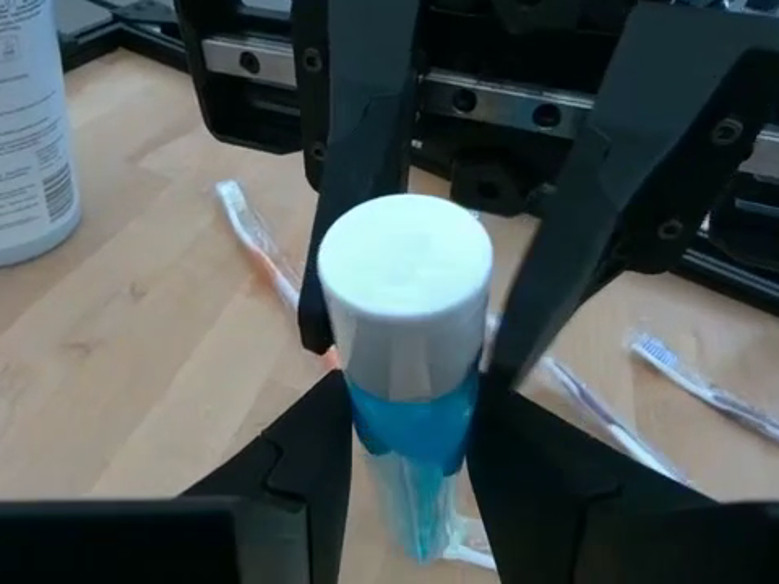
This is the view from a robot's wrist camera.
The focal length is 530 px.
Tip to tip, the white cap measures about 2.8 cm.
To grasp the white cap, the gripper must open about 2.0 cm.
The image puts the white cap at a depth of 6.6 cm.
